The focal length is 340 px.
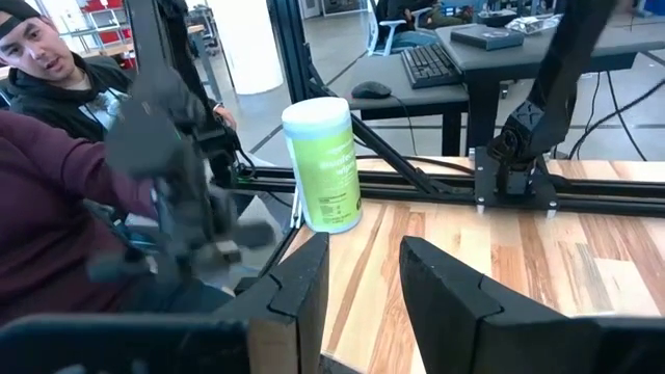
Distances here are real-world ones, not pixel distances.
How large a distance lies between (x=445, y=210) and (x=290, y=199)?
1.071ft

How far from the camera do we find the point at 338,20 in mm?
5388

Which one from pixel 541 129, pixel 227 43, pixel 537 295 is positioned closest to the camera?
pixel 537 295

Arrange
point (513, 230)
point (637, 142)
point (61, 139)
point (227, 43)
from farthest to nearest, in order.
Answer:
point (227, 43) → point (637, 142) → point (61, 139) → point (513, 230)

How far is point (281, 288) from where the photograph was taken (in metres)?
0.068

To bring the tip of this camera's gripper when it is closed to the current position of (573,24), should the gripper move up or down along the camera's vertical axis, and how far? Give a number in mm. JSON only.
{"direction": "up", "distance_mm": 213}

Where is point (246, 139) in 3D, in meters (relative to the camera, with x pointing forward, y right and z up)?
(3.397, -0.869, 0.492)

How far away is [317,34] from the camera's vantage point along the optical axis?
16.879 feet

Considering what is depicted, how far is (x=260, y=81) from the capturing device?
14.745ft

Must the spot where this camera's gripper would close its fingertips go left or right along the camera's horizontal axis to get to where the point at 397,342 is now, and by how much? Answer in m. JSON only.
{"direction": "right", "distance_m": 0.067}

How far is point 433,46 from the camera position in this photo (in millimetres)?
1300

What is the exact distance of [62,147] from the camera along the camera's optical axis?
582mm

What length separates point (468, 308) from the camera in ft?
0.202

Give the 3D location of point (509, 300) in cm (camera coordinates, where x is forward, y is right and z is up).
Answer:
(6.3, 3.3, -2.1)

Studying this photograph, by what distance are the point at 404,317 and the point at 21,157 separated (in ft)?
2.160

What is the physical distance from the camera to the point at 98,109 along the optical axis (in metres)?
1.120

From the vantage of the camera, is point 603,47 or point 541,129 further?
point 603,47

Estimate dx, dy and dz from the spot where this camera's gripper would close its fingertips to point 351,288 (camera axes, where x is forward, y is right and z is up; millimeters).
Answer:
(379, 16, -126)

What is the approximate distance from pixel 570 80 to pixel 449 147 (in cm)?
84.5

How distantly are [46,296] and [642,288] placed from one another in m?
0.909

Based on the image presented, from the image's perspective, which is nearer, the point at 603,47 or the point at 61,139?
the point at 61,139

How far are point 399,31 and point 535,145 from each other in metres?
2.849

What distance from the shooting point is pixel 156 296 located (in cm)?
70.4

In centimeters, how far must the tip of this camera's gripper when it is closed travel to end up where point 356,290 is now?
39.8

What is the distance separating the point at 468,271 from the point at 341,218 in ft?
1.660

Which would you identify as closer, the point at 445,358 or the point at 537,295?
the point at 445,358

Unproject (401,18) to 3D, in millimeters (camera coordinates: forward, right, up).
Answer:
(2993, 611, 1519)
